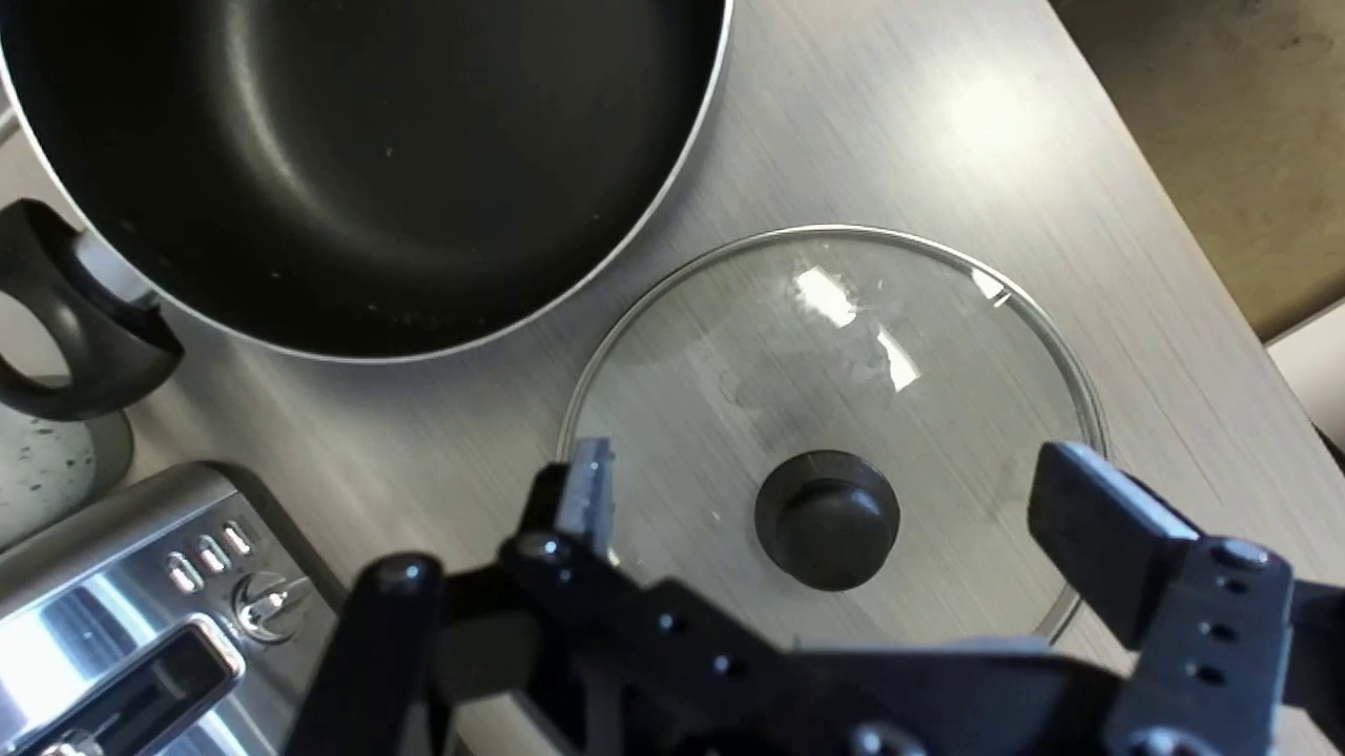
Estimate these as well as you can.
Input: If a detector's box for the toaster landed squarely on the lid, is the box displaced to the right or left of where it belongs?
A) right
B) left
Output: A)
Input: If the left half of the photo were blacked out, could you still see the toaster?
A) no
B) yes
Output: A)
